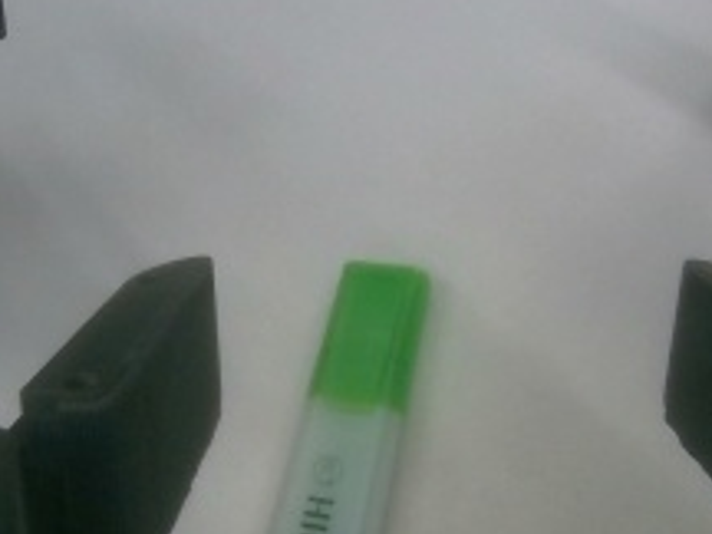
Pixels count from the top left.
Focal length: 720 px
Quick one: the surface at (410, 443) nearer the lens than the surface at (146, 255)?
yes
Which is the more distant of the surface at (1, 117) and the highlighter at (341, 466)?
My answer is the surface at (1, 117).
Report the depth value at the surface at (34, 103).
Close to 26.7 centimetres.
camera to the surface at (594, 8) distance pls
Estimated at 24.2 centimetres.
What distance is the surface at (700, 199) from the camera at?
That's 19.5 centimetres.
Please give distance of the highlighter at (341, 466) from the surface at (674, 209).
Best guess: 11.5 centimetres.
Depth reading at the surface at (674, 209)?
Looks like 19.5 centimetres.
